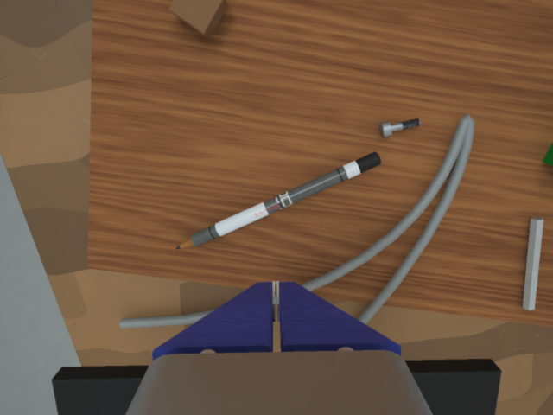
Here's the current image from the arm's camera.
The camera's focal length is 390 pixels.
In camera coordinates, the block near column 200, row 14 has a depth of 20.1 cm.
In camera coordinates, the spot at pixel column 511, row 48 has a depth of 23.0 cm.
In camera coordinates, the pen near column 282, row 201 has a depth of 24.3 cm.
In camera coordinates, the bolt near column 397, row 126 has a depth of 23.4 cm.
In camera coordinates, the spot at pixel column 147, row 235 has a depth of 25.7 cm.
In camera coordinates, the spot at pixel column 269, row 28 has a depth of 22.3 cm.
